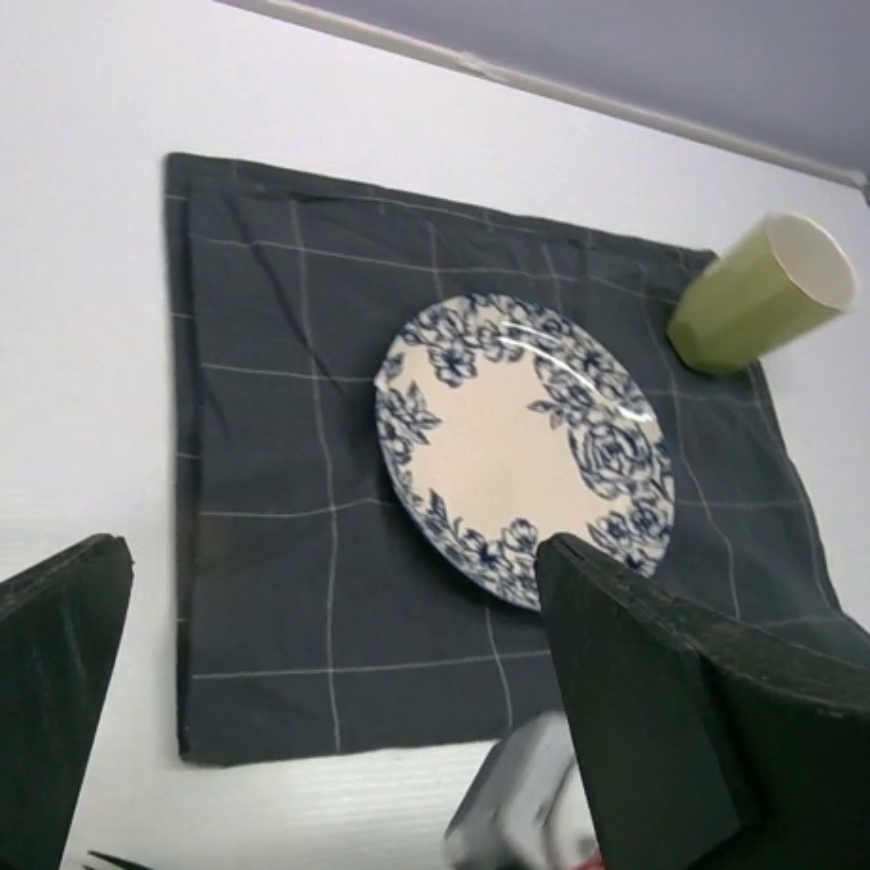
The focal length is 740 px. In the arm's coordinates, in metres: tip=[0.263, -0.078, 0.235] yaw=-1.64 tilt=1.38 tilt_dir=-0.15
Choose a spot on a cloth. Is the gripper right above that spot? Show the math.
Cloth: at (333, 638)
Spot straight below the gripper: (170, 711)
Offset right in the picture ≈ 0.077 m
Offset up in the picture ≈ 0.038 m
Picture right, in the arm's axes = (cos(yaw), sin(yaw)) = (cos(-1.64), sin(-1.64)) = (-0.069, -0.998)
Picture up, in the arm's axes = (-sin(yaw), cos(yaw)) = (0.998, -0.069)
Move = offset right × picture right + offset up × picture up = 0.077 × (-0.069, -0.998) + 0.038 × (0.998, -0.069) = (0.033, -0.079) m
New position = tip + move = (0.263, -0.078) + (0.033, -0.079) = (0.296, -0.157) m
Length of the move = √(0.033² + (-0.079)²) = 0.086 m
Lined up (within 0.02 m)? 0.086 ≥ 0.02, so no
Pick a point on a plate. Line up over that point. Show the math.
Plate: at (519, 435)
Spot straight below the gripper: (170, 711)
Offset right in the picture ≈ 0.197 m
Offset up in the picture ≈ 0.176 m
Picture right, in the arm's axes = (cos(yaw), sin(yaw)) = (cos(-1.64), sin(-1.64)) = (-0.069, -0.998)
Picture up, in the arm's axes = (-sin(yaw), cos(yaw)) = (0.998, -0.069)
Move = offset right × picture right + offset up × picture up = 0.197 × (-0.069, -0.998) + 0.176 × (0.998, -0.069) = (0.162, -0.209) m
New position = tip + move = (0.263, -0.078) + (0.162, -0.209) = (0.425, -0.287) m
Length of the move = √(0.162² + (-0.209)²) = 0.264 m
Already lined up (within 0.02 m)? 0.264 ≥ 0.02, so no
